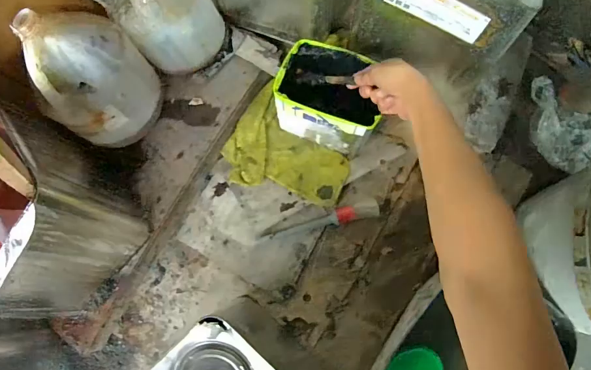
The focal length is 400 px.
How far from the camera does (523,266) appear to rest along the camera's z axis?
25.4cm

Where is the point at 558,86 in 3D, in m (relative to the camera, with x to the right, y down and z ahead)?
(0.605, -0.242, 0.759)

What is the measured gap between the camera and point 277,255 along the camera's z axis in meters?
0.682

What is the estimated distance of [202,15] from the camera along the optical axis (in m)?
0.608

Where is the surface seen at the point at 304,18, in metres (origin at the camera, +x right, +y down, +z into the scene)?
(0.018, -0.285, 0.644)

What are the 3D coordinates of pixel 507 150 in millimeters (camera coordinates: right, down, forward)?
(422, -77, 718)

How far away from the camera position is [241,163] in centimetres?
70.1

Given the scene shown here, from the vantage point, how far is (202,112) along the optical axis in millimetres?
688

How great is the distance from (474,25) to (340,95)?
11.34 inches

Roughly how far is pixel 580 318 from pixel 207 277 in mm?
628

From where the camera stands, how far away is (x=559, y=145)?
741 millimetres

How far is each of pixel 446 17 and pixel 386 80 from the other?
0.455ft

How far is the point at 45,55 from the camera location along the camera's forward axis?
439 millimetres

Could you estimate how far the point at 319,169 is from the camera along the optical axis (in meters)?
0.709

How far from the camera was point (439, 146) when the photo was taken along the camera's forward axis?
368 millimetres
